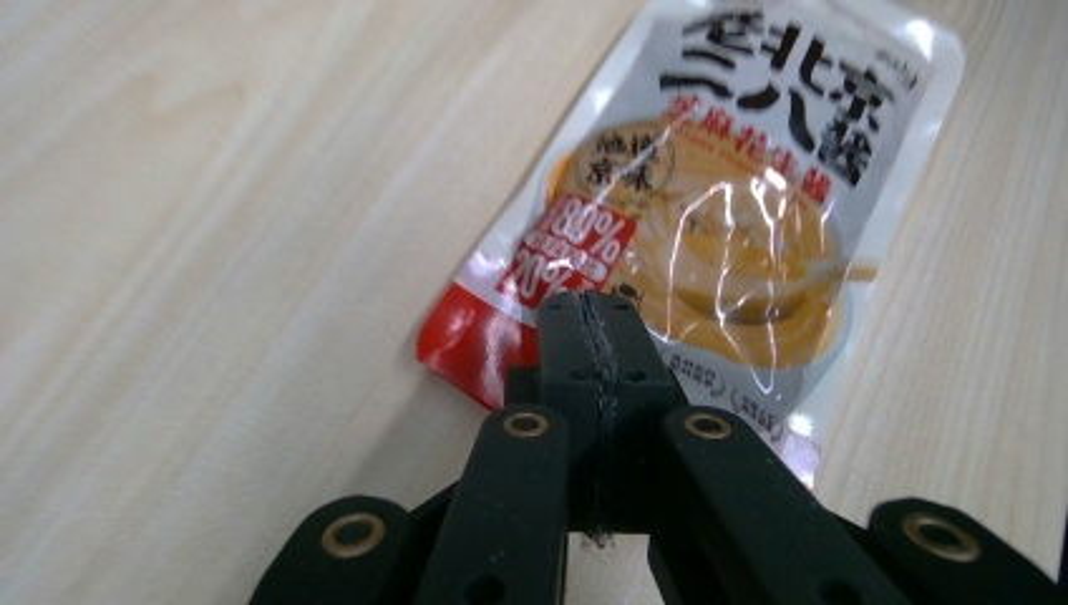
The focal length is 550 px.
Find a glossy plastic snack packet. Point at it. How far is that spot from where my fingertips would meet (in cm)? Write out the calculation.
Where the fingertips would meet: pixel (580, 339), depth ≈ 11.4 cm
Glossy plastic snack packet: pixel (709, 197), depth ≈ 13.3 cm
Forward = object depth − fingertip depth = 13.3 − 11.4 = 1.9 cm
Right of the fingertips ≈ 3.3 cm
Down from the fingertips ≈ -3.3 cm
Distance = √(forward² + right² + down²) = √(1.9² + 3.3² + (-3.3)²) = 5.0 cm
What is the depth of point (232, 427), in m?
0.120
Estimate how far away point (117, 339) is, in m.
0.123
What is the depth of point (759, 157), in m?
0.136
